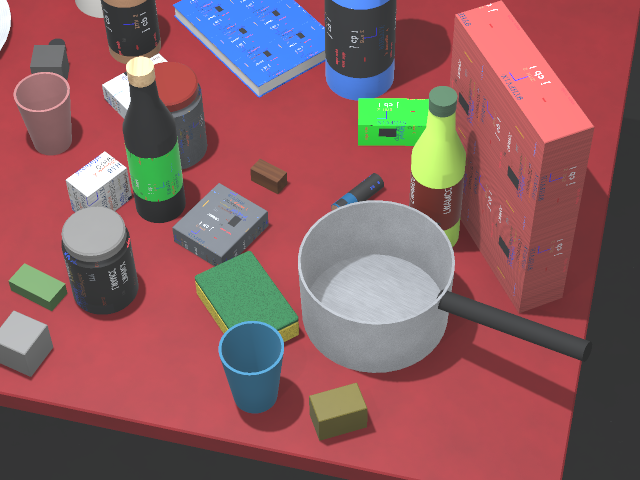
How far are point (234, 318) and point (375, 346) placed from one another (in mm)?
164

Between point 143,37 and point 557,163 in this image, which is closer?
point 557,163

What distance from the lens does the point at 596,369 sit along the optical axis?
104.47 inches

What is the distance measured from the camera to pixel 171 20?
78.45 inches

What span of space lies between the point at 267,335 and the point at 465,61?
1.180ft

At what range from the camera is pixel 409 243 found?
5.587ft

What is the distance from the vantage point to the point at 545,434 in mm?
1586

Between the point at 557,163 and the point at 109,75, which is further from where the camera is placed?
the point at 109,75

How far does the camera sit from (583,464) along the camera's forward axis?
253.4cm

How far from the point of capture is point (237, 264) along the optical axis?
5.554 ft

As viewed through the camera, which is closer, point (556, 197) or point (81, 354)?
point (556, 197)

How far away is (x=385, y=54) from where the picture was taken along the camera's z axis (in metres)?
1.850

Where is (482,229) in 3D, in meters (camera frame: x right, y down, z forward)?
(0.186, -0.012, 1.709)

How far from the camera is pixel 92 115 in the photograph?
188.6 cm

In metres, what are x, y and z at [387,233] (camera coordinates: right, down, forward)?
(0.077, -0.007, 1.704)

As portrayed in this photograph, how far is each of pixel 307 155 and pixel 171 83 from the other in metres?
0.197

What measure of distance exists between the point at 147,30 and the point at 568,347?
0.721m

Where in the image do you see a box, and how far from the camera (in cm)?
(99, 184), 173.9 cm
